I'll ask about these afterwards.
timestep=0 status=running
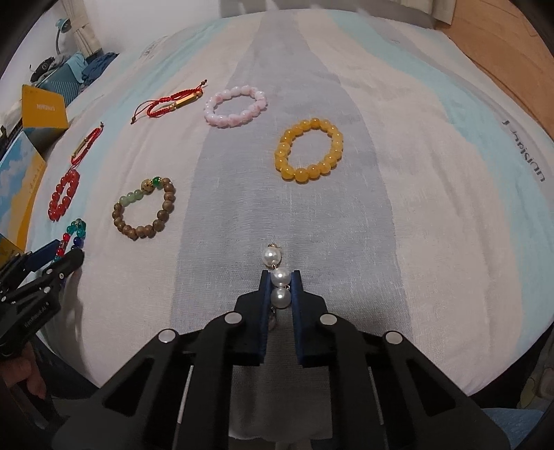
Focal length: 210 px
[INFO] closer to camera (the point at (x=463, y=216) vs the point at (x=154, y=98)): the point at (x=463, y=216)
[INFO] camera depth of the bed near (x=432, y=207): 14 cm
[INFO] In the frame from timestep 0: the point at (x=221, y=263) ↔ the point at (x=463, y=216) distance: 19 cm
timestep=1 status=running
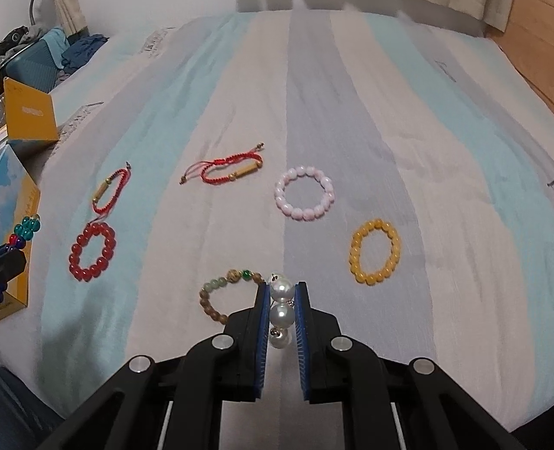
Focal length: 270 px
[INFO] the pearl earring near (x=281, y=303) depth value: 11 cm
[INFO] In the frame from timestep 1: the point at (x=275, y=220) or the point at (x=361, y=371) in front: the point at (x=361, y=371)
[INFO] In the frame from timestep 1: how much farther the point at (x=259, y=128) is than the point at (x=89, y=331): 17 cm
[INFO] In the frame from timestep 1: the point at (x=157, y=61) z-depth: 66 cm
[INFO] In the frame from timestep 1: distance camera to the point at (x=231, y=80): 51 cm
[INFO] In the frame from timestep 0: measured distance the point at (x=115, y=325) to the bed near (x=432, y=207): 25 cm
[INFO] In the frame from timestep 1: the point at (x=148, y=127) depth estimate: 42 cm
